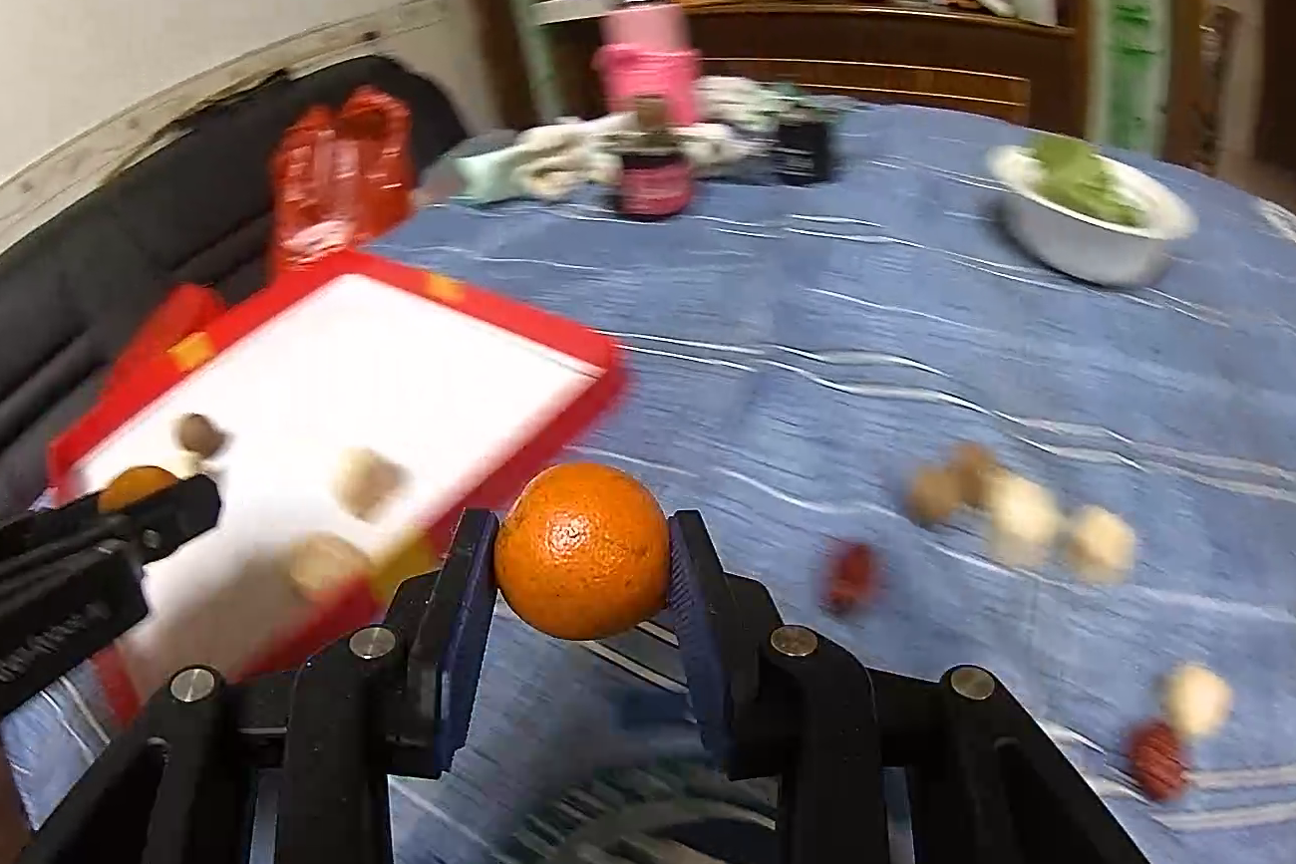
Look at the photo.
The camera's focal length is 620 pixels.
If you push the bowl at pixel x=1096, y=251 toward the centre of the photo, on which side of it are you, left or right? right
The bowl at pixel x=1096, y=251 would fall on which page of a book spread, right or left, if the image is printed as-is? right
